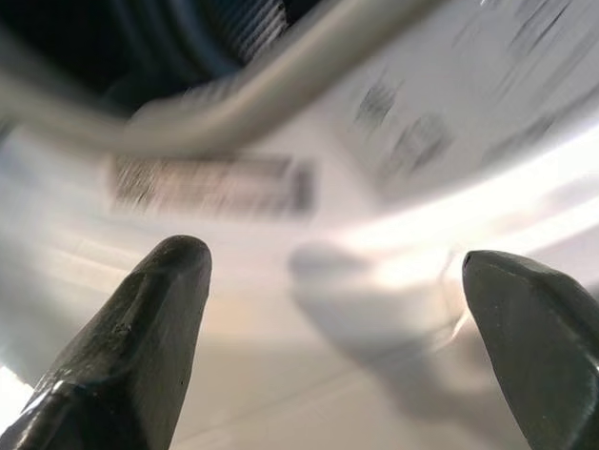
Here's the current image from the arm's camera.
### The spot at pixel (27, 111) and the spot at pixel (442, 345): which is further from the camera?
the spot at pixel (27, 111)

### Of the two, the spot at pixel (44, 311) and the spot at pixel (166, 259), which is closest to the camera?
the spot at pixel (166, 259)

### Give the 3D distance separating the spot at pixel (44, 311) and the spot at pixel (268, 433). Answer in centimetres. Write numbers in words.
eleven centimetres

### Report the depth value at the spot at pixel (268, 433). Answer in centimetres. Write numbers in words.
fifteen centimetres

### Report the depth value at the spot at pixel (406, 74). Answer in centimetres. Write numbers in words.
fourteen centimetres

### What's the depth to the spot at pixel (280, 366)? Answer in centimetres. Write numbers in words.
fifteen centimetres

### In three-dimensional space, how far apart are the spot at pixel (280, 366) and the spot at pixel (406, 74)? Answer in centimetres. Write numbers in words.
twelve centimetres

